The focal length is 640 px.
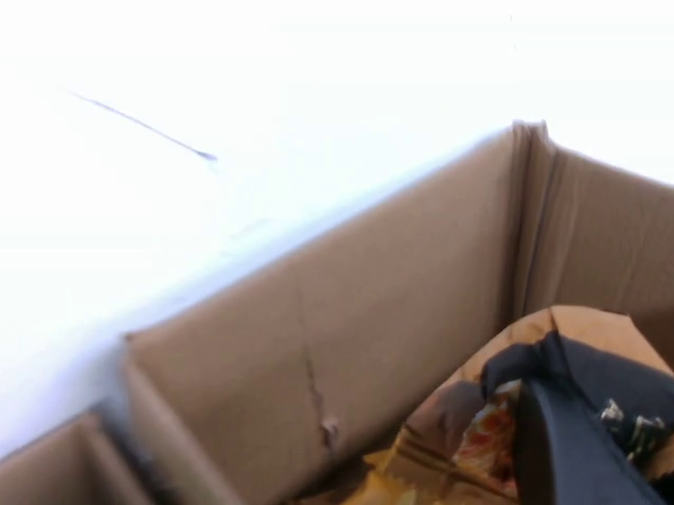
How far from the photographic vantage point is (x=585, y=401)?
0.321 feet

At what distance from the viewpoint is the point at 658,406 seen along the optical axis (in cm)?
9.6

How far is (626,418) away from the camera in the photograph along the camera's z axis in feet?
0.321

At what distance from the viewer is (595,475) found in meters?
0.077

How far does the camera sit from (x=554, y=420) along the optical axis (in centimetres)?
9.2

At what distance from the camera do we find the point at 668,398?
9.8 cm
